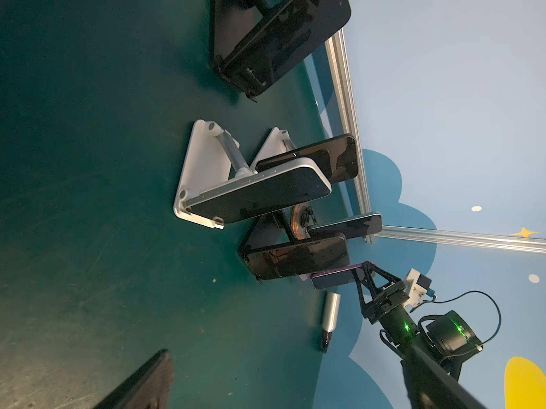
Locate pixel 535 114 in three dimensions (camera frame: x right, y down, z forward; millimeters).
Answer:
(531, -170, 446)

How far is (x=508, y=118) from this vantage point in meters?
0.467

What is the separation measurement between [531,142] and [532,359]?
586 millimetres

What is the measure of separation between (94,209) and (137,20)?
16.0 cm

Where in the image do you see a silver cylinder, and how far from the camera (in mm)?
(330, 312), 697 mm

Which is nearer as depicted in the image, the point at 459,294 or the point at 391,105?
the point at 391,105

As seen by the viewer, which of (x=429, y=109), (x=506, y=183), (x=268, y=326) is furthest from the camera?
(x=506, y=183)

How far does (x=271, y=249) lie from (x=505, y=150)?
61.4 cm

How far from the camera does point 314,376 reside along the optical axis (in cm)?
68.0

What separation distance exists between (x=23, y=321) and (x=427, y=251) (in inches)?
41.50

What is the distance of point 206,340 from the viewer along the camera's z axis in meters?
0.302

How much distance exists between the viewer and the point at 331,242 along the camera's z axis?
0.304 metres

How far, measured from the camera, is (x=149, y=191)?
0.776 ft

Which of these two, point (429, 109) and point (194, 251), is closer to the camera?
point (194, 251)

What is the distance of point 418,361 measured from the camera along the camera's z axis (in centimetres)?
7.5

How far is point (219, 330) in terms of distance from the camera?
1.055 ft

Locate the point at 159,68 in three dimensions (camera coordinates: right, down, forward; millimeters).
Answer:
(-109, -122, 244)

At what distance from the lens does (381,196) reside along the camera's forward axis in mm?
801
